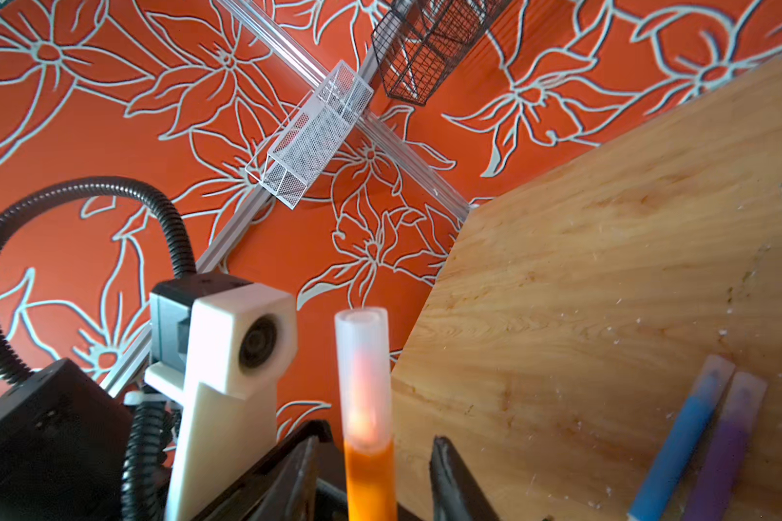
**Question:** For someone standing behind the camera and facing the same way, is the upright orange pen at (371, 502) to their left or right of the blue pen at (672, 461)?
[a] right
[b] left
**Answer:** b

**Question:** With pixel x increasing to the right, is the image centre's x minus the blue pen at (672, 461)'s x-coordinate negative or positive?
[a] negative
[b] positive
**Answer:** a

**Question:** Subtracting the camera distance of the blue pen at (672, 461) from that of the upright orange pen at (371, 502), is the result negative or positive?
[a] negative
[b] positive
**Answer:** a

